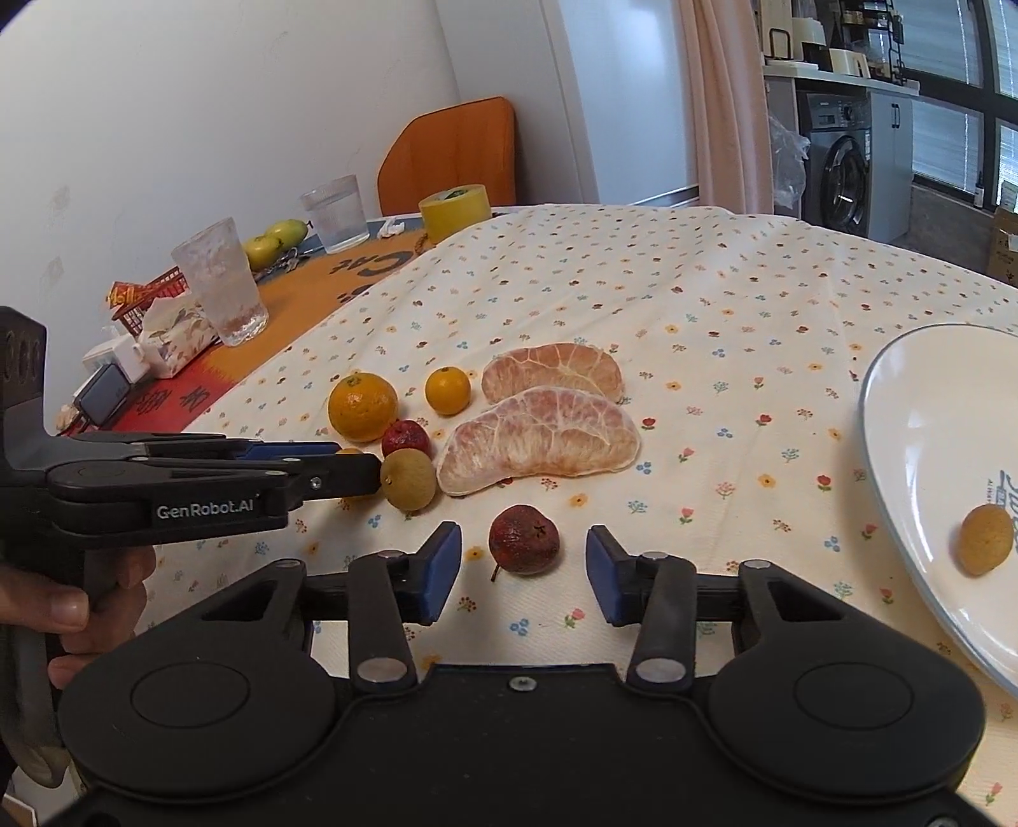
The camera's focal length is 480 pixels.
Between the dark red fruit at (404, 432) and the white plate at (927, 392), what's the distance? 25.3 cm
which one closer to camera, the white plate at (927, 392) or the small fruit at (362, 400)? The white plate
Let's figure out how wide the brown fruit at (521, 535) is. 2.5 cm
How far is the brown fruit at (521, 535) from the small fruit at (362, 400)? 12.3 cm
